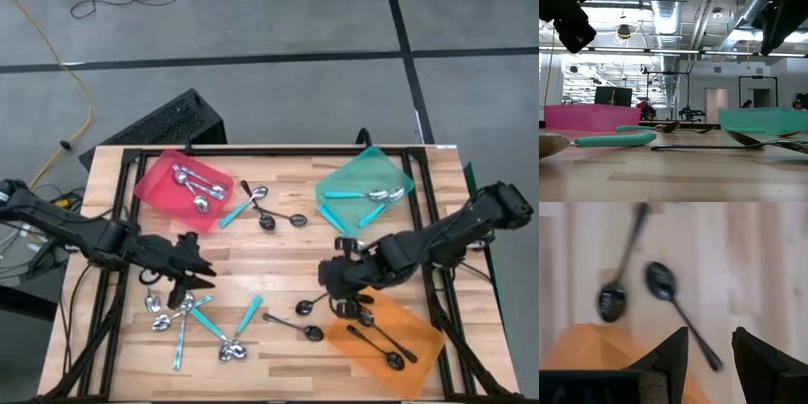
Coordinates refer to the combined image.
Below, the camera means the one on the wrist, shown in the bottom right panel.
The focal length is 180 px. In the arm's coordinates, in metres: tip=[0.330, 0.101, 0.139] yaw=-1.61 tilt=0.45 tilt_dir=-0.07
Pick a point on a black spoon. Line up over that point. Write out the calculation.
Black spoon: pixel (671, 297)
Where the gripper would land: (699, 327)
Offset right in the picture ≈ -0.039 m
Offset up in the picture ≈ 0.041 m
Picture right, in the arm's axes = (cos(yaw), sin(yaw)) = (cos(-1.61), sin(-1.61)) = (-0.039, -0.999)
Picture up, in the arm's axes = (-sin(yaw), cos(yaw)) = (0.999, -0.039)
Move = offset right × picture right + offset up × picture up = -0.039 × (-0.039, -0.999) + 0.041 × (0.999, -0.039) = (0.042, 0.037) m
Goal = tip + move = (0.330, 0.101) + (0.042, 0.037) = (0.372, 0.138) m
Distance to move = √(0.042² + 0.037²) = 0.056 m
Lined up already (within 0.02 m)? 0.056 ≥ 0.02, so no
